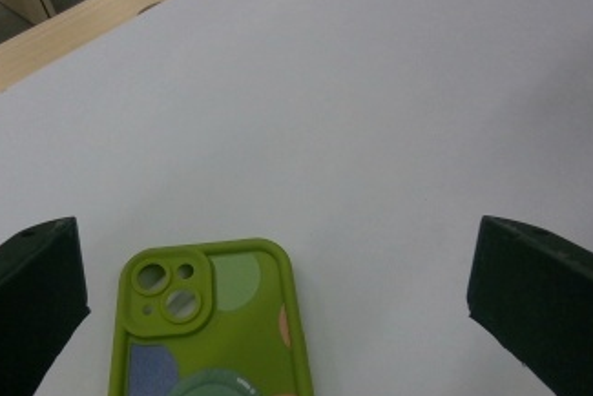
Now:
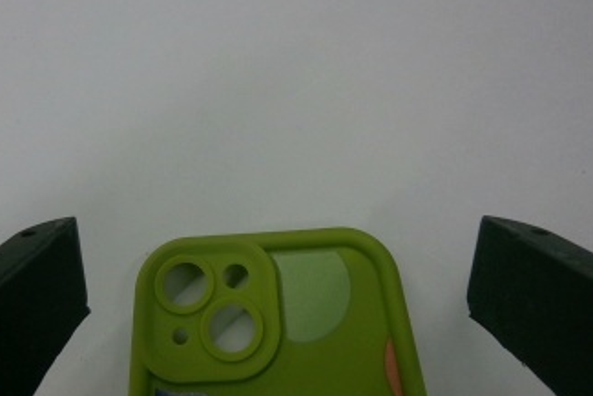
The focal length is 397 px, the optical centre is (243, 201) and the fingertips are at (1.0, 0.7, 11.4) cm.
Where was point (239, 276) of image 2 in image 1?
[190, 272]
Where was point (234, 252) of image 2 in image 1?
[184, 256]
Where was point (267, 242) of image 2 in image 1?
[207, 249]
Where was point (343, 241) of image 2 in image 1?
[257, 247]
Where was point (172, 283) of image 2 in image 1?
[146, 279]
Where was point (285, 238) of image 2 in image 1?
[218, 246]
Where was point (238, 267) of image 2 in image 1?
[187, 266]
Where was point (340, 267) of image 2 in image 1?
[254, 263]
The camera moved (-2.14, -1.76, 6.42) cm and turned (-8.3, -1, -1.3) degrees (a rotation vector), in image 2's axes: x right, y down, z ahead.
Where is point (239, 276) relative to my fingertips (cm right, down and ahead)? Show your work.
Same point in image 1: (190, 272)
Lens distortion: small
With the camera's turn undone = (190, 272) rotated by (8.3, 1, 1.3) degrees = (197, 213)
Parallax in y = 213 - 276 = -63 px
Pixels from centre = 213 - 201 = 12 px
Depth = (focal length * move down - pixels from centre * move ahead) / parallax = (397 * (-1.76) - 12 * 6.42) / (-63) = (-698.72 - 77.04) / (-63) = -775.76 / (-63) = 12.3 cm
Right of the camera = (x - centre x) * depth / focal length = (239 - 243) * 12.3 / 397 = -0.1 cm
Down from the camera = (y - centre y) * depth / focal length = (276 - 201) * 12.3 / 397 = 2.3 cm
From the fingertips = (right, down, depth) - fingertips = (-0.1, 2.3, 12.3) - (1.0, 0.7, 11.4) = (-1.1, 1.6, 0.9) cm
If I closed now, would that point be between the fingertips? maybe
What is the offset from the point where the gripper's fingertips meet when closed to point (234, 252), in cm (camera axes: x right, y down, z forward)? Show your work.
Same point in image 1: (184, 256)
Lens distortion: small
With the camera's turn undone = (184, 256) rotated by (8.3, 1, 1.3) degrees = (191, 197)
Parallax in y = 197 - 252 = -55 px
Pixels from centre = 197 - 201 = -4 px
Depth = (focal length * move down - pixels from centre * move ahead) / parallax = (397 * (-1.76) - (-4) * 6.42) / (-55) = (-698.72 - (-25.68)) / (-55) = -673.04 / (-55) = 12.2 cm
Right of the camera = (x - centre x) * depth / focal length = (234 - 243) * 12.2 / 397 = -0.3 cm
Down from the camera = (y - centre y) * depth / focal length = (252 - 201) * 12.2 / 397 = 1.6 cm
From the fingertips = (right, down, depth) - fingertips = (-0.3, 1.6, 12.2) - (1.0, 0.7, 11.4) = (-1.3, 0.9, 0.8) cm
If I closed now, would that point be between the fingertips? maybe
